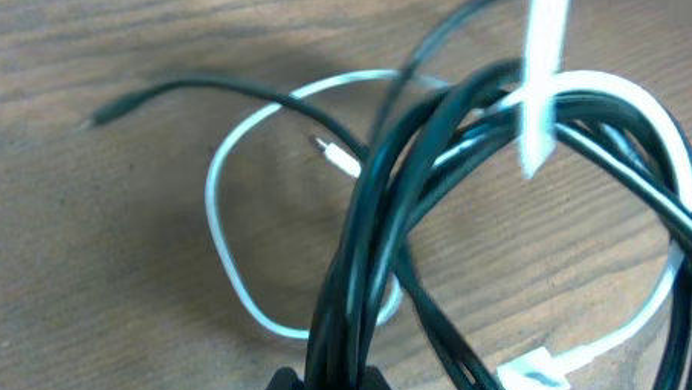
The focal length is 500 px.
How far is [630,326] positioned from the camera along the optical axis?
0.243 metres

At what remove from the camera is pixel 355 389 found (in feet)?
0.270

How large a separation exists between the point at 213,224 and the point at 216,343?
5.3cm

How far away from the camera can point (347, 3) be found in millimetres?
273

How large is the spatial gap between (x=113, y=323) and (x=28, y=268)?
44 mm

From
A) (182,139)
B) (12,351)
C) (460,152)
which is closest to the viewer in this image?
(460,152)

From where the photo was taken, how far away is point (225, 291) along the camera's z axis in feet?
0.705

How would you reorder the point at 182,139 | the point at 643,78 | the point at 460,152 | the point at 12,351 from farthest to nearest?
the point at 643,78
the point at 182,139
the point at 12,351
the point at 460,152

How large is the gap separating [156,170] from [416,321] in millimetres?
138

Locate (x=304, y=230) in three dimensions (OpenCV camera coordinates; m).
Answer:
(-0.019, 0.016, 0.230)

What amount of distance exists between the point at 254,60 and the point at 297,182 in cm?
6.8

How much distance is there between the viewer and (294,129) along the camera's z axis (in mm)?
244

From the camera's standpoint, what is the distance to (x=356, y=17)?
0.889ft

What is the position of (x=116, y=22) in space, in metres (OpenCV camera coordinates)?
(-0.114, -0.085, 0.246)

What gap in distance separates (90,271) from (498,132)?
0.182 metres

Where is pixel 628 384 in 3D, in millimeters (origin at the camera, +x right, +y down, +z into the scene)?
(135, 91, 235)

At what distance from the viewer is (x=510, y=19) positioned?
28.9 centimetres

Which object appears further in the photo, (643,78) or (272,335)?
(643,78)

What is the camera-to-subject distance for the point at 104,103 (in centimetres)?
23.2

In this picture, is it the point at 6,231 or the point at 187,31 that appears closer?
the point at 6,231

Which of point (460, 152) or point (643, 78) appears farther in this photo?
point (643, 78)

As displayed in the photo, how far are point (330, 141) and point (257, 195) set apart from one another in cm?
4.5

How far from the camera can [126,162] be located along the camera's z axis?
0.225 meters
